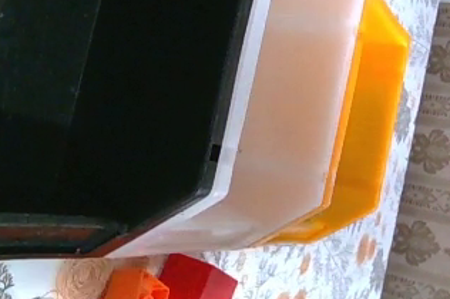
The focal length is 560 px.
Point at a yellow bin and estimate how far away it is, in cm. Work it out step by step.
Position in the image: (362, 143)
Edges: (314, 241), (401, 26)
Size in the image = √((401 - 314)² + (241 - 26)²) = 232 px
Physical size ≈ 17.9 cm
Depth = focal length · physical size / size in the image = 560 · 17.9 / 232 = 43.2 cm
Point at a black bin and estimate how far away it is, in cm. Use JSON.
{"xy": [27, 76], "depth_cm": 23.3}
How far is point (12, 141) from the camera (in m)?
0.231
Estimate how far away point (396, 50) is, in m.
0.434
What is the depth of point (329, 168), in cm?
33.0
